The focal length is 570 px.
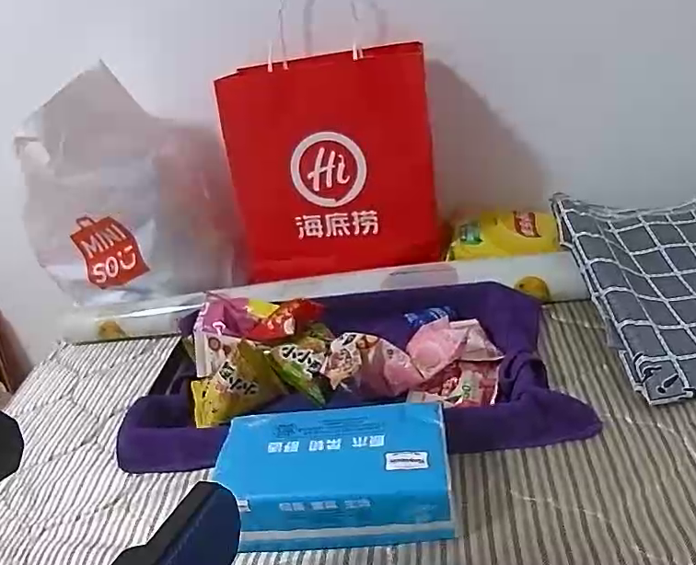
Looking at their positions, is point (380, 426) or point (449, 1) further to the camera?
point (449, 1)

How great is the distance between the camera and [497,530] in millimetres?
337

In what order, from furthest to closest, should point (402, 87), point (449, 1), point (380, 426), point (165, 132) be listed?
1. point (165, 132)
2. point (449, 1)
3. point (402, 87)
4. point (380, 426)

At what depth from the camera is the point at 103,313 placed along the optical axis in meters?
0.66

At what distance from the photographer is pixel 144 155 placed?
0.61 metres

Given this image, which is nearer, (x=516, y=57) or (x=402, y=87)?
(x=402, y=87)

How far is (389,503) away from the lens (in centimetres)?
32.1

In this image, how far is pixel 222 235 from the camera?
2.298 ft

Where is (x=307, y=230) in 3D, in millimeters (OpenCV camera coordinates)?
(-47, -59, 649)

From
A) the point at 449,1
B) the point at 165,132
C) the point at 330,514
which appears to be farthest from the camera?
the point at 165,132

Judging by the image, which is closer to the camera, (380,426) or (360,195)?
(380,426)

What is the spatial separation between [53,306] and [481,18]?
0.79 metres

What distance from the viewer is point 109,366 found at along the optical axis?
622 mm

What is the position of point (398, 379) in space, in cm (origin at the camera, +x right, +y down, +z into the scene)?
(4.1, 8.0, 46.2)

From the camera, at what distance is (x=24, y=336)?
0.93 m

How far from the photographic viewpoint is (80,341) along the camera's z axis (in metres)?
0.67

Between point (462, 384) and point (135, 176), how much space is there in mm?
422

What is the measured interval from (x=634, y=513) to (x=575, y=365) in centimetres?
17.8

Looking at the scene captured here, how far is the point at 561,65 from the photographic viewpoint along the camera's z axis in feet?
2.03

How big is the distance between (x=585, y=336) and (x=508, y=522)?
0.24 m

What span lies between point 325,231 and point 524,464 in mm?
358

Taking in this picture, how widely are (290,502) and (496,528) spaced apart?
0.447 feet

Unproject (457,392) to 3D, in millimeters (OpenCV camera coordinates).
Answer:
(86, 88, 442)
